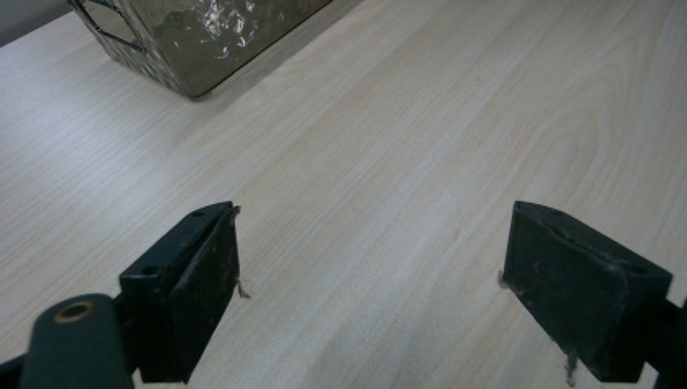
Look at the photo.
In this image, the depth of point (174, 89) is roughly 0.261 m.
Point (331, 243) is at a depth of 0.164 m.
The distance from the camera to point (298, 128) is 0.217 m.
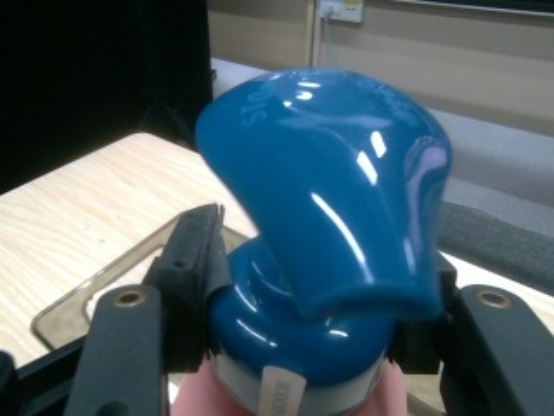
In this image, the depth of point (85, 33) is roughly 1.096 m.
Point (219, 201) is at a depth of 0.477 m.
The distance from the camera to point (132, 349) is 0.054 m.
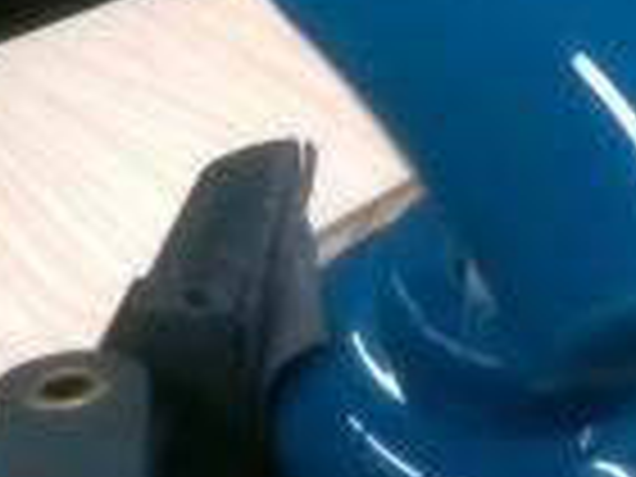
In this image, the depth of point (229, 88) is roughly 0.497 m.
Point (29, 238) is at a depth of 0.423 m.
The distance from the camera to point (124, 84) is 0.504 m.
